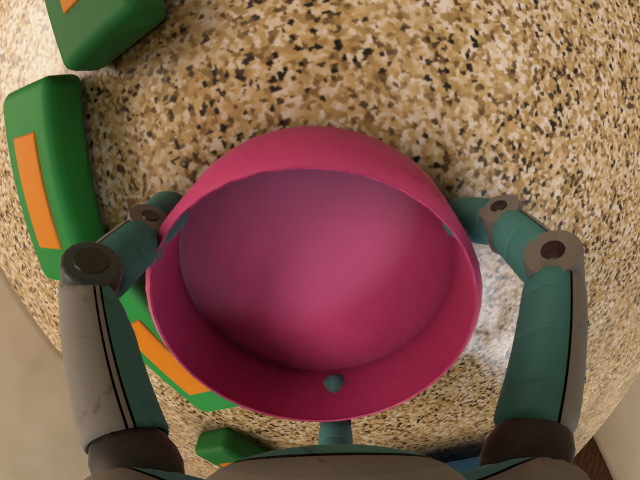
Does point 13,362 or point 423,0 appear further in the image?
point 13,362

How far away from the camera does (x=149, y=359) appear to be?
172mm

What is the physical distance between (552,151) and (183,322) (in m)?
0.24

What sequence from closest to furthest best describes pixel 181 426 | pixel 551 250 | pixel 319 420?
pixel 551 250, pixel 319 420, pixel 181 426

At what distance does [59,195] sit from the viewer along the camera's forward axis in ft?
0.40

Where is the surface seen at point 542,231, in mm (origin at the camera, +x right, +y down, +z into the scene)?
(78, -3, 87)

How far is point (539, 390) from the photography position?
48 millimetres

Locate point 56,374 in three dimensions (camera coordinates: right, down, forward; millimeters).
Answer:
(-1807, 922, 1373)

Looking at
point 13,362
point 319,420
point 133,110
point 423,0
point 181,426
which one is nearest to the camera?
point 423,0

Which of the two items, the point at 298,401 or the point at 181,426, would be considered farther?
the point at 181,426

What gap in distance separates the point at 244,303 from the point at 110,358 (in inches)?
5.04

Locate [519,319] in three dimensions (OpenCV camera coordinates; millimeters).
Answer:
(57, 23, 72)

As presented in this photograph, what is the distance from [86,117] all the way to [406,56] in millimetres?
181

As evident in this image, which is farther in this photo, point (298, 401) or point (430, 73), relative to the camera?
point (298, 401)

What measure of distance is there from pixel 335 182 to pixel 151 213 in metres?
0.09

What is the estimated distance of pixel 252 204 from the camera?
0.15 metres

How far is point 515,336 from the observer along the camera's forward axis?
0.227 ft

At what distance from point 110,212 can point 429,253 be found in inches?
7.77

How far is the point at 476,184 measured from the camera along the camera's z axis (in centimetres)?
14.8

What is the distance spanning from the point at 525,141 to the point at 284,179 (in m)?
0.13

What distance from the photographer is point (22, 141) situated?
10.4 cm

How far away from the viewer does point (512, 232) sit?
0.319 ft

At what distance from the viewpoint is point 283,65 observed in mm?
125
